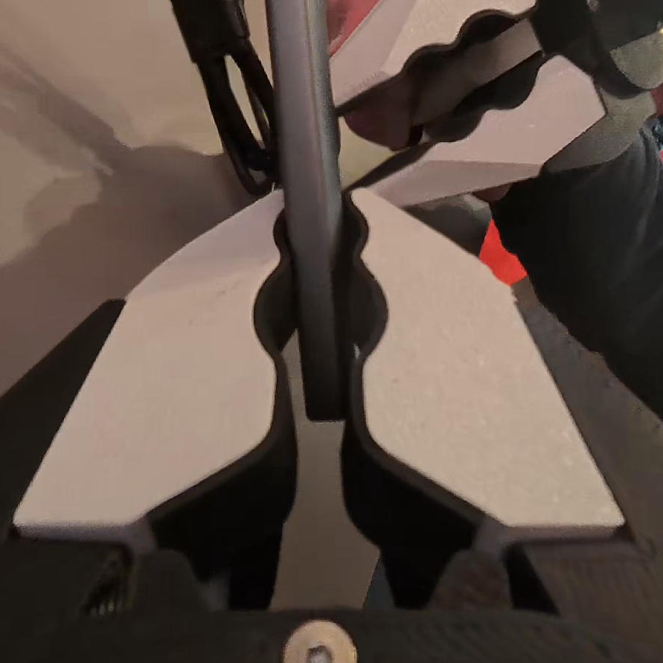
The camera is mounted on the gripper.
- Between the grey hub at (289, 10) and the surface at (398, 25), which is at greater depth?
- The surface at (398, 25).
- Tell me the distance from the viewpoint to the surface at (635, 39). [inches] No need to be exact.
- ~8 inches.
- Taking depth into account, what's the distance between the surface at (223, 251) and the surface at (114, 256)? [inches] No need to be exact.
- ~5 inches.
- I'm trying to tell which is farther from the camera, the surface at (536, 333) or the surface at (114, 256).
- The surface at (114, 256).
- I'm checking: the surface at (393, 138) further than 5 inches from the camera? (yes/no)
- Yes.
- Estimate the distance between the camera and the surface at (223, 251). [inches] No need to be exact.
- ~4 inches.
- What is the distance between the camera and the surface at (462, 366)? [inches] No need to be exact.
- ~3 inches.
